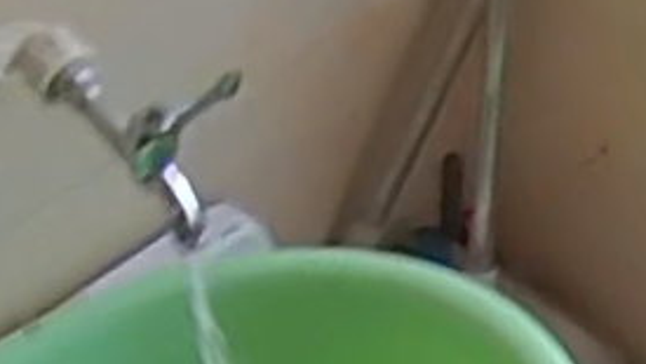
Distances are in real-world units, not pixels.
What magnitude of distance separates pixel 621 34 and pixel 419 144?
0.19m

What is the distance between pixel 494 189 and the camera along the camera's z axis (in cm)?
122.4

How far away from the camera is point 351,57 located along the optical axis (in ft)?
3.68

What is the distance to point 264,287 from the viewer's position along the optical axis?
0.96m

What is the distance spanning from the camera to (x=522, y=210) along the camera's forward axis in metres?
1.24

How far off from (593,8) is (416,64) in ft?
0.51

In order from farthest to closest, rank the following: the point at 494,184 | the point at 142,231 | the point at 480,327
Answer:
1. the point at 494,184
2. the point at 142,231
3. the point at 480,327

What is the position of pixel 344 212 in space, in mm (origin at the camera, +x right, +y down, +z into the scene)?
(18, 25, 1236)

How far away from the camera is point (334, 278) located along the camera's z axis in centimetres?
95.8

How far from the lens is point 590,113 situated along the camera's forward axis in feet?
4.01

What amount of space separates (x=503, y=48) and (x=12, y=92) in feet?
1.56

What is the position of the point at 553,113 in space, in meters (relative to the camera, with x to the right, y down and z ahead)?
(0.190, -0.056, 1.223)

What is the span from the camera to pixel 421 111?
120.4cm

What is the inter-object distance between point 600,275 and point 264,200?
30.1cm

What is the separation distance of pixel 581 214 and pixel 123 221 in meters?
0.41

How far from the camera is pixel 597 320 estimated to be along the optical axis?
49.72 inches

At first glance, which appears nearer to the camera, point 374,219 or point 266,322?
point 266,322

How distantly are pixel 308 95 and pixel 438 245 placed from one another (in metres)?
0.29

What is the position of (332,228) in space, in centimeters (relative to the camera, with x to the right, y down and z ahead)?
(0.8, 3.9, 123.7)

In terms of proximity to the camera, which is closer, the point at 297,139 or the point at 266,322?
the point at 266,322

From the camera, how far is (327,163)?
1.18m

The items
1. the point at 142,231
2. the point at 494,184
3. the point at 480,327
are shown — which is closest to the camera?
the point at 480,327

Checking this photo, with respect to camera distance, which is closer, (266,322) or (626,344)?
(266,322)
